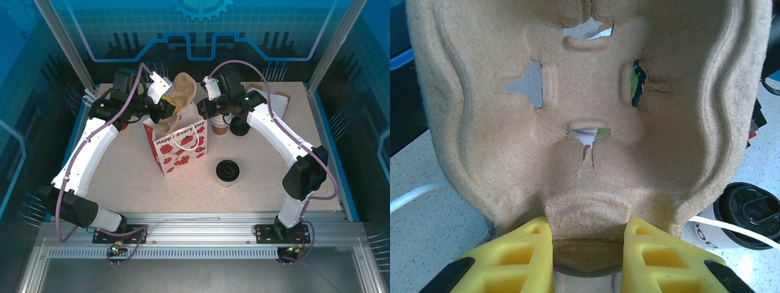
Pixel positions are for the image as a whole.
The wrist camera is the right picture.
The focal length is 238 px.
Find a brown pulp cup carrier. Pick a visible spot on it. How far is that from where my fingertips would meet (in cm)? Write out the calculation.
Where the fingertips would meet: at (588, 233), depth: about 9.3 cm
Brown pulp cup carrier: at (585, 104), depth: about 10.6 cm
Forward = object depth - fingertip depth = 10.6 - 9.3 = 1.3 cm
Right of the fingertips: about -0.1 cm
Down from the fingertips: about -5.3 cm
Total distance = sqrt(forward^2 + right^2 + down^2) = sqrt(1.3^2 + (-0.1)^2 + (-5.3)^2) = 5.5 cm
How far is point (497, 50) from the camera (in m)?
0.08
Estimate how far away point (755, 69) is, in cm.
6.7
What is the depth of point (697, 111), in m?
0.07
